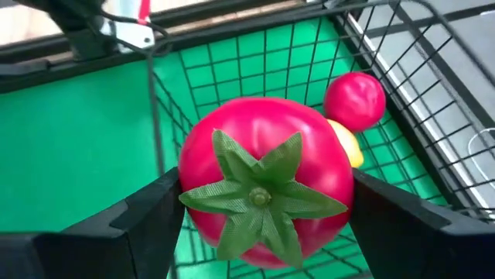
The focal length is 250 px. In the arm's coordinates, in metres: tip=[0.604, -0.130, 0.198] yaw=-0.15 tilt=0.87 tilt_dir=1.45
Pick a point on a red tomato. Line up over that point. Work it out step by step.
Red tomato: pixel (266, 182)
Spot straight below the gripper: (271, 180)
Gap right in the picture ≈ -0.004 m
Gap up in the picture ≈ -0.009 m
Picture right, in the arm's axes = (cos(yaw), sin(yaw)) = (cos(-0.15), sin(-0.15)) = (0.989, -0.149)
Picture up, in the arm's axes = (-sin(yaw), cos(yaw)) = (0.149, 0.989)
Move = gap right × picture right + gap up × picture up = -0.004 × (0.989, -0.149) + (-0.009) × (0.149, 0.989) = (-0.005, -0.008) m
Goal = tip + move = (0.604, -0.130) + (-0.005, -0.008) = (0.599, -0.138) m
Distance to move = √((-0.005)² + (-0.008)²) = 0.009 m
Lined up already (within 0.02 m)? 0.009 < 0.02, so yes
